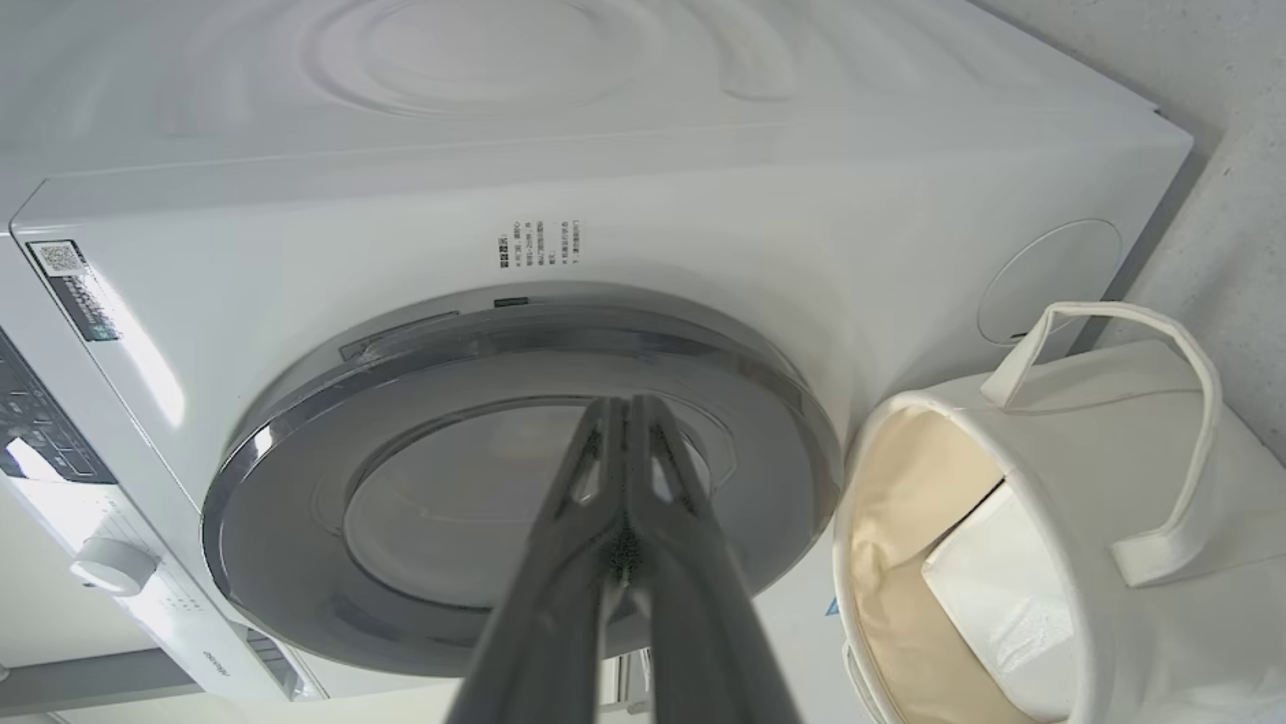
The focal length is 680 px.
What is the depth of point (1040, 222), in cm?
43.0
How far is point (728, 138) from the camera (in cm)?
40.1
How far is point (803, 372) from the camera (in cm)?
49.0
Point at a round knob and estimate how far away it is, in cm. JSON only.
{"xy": [112, 563], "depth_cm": 46.7}
